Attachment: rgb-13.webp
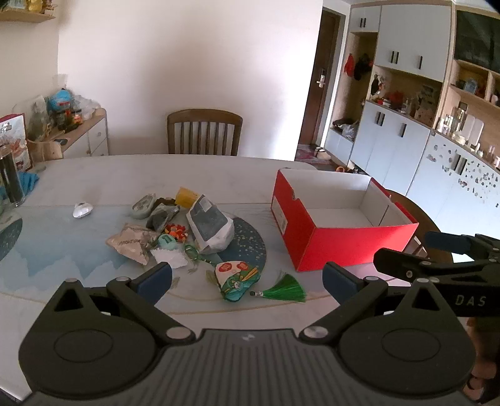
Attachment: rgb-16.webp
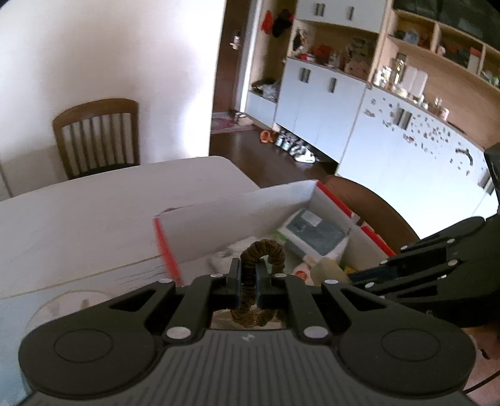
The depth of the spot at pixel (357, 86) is 62.6 inches.
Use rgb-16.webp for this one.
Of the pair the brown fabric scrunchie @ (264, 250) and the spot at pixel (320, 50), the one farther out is the spot at pixel (320, 50).
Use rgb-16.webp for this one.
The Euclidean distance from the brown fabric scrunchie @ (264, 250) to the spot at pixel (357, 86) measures 78.1 inches.
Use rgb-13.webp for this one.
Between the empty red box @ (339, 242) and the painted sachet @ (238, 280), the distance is 7.3 inches.
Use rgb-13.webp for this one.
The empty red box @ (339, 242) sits 15.1 inches from the camera.
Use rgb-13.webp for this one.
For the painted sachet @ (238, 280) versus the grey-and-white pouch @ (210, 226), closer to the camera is the painted sachet.
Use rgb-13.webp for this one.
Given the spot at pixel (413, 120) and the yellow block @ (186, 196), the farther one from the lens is the spot at pixel (413, 120).
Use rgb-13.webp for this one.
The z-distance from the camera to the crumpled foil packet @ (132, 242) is 14.9 inches.
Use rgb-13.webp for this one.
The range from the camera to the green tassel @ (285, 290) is 14.7 inches.
